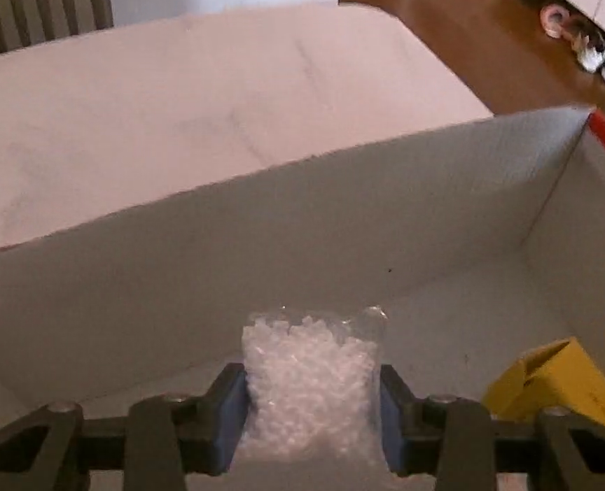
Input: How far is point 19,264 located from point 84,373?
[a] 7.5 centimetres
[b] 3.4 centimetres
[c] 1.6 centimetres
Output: [a] 7.5 centimetres
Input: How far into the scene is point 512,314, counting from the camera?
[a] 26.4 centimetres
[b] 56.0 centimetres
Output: [a] 26.4 centimetres
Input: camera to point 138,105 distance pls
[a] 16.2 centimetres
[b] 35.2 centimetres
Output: [b] 35.2 centimetres
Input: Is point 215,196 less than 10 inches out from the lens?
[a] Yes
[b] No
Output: [a] Yes
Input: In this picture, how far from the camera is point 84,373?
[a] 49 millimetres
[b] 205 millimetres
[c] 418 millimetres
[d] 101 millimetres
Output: [b] 205 millimetres
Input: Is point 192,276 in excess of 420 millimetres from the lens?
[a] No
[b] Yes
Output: [a] No
